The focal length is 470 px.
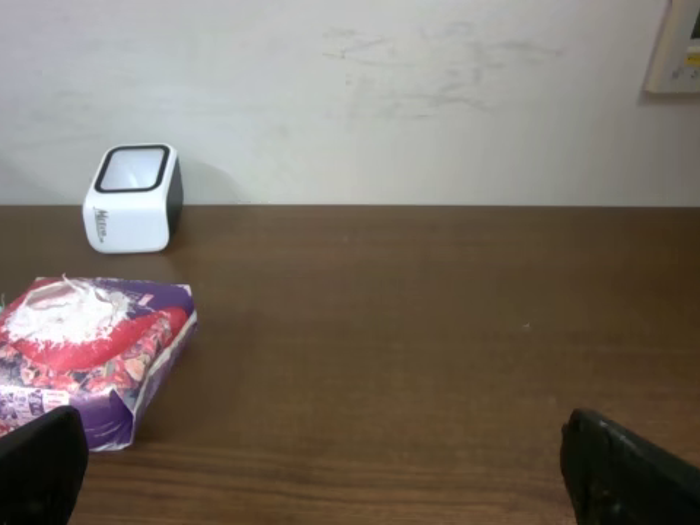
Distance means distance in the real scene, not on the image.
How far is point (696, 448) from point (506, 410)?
0.110 metres

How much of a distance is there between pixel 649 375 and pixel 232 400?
11.96 inches

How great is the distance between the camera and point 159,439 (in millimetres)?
296

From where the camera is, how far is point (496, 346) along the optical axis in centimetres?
38.5

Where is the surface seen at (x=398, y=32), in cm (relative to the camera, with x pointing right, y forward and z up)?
(5.4, 53.1, 25.7)

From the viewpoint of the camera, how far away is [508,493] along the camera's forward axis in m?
0.273

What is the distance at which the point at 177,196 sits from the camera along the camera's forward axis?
558 millimetres

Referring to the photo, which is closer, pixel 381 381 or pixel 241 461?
pixel 241 461

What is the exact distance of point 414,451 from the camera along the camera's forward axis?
29.5cm

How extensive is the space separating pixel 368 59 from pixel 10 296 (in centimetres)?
45.3

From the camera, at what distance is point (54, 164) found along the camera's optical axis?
0.603 metres

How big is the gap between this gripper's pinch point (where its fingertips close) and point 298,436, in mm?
223

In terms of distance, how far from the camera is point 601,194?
62.8cm

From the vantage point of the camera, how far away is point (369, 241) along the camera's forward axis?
1.779 ft

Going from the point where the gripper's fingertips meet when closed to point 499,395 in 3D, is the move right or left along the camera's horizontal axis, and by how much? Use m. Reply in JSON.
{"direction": "right", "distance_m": 0.111}

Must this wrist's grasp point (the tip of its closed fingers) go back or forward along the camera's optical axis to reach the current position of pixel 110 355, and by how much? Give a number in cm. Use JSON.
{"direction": "forward", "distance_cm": 18.6}

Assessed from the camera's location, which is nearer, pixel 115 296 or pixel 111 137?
pixel 115 296

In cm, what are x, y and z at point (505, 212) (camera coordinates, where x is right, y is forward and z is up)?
(19.6, 61.4, 6.4)

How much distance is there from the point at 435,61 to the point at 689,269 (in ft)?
1.123

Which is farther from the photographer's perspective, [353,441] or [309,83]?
[309,83]

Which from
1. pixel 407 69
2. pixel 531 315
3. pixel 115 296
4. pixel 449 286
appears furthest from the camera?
pixel 407 69

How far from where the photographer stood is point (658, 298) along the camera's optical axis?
1.473ft

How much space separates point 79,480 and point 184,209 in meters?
0.567

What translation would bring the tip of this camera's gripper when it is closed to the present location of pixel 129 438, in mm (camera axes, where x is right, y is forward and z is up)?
(-129, 186, -73)

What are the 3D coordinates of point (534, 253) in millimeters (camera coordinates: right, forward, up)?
(197, 521, 10)

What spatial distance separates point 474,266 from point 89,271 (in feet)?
1.314

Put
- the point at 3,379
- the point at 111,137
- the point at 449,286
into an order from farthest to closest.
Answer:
the point at 111,137
the point at 449,286
the point at 3,379
